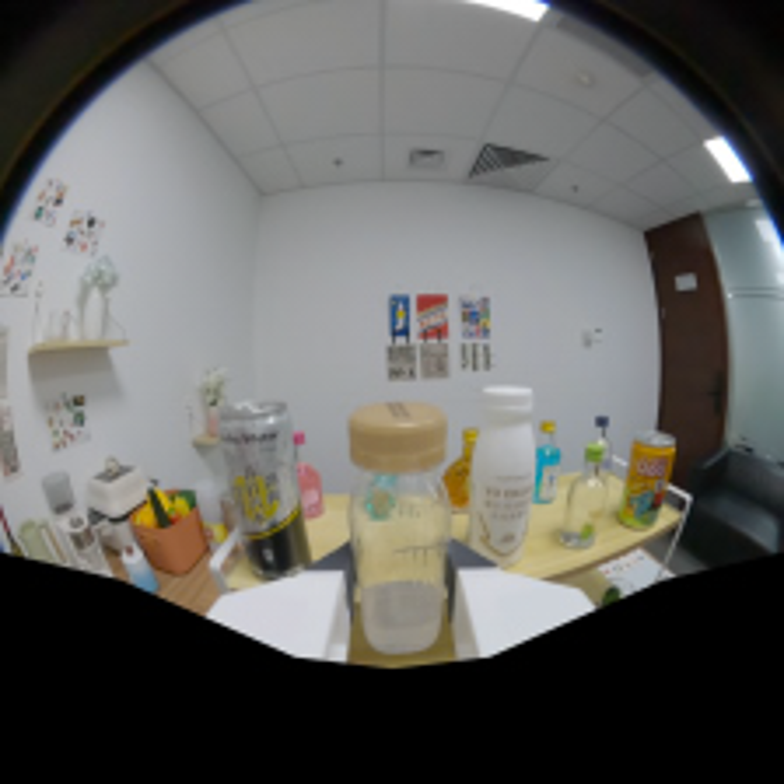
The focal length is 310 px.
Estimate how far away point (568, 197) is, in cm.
181.0
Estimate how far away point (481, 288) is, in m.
1.979
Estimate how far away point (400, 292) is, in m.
1.972
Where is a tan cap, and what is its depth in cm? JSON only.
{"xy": [383, 435], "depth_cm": 8.8}
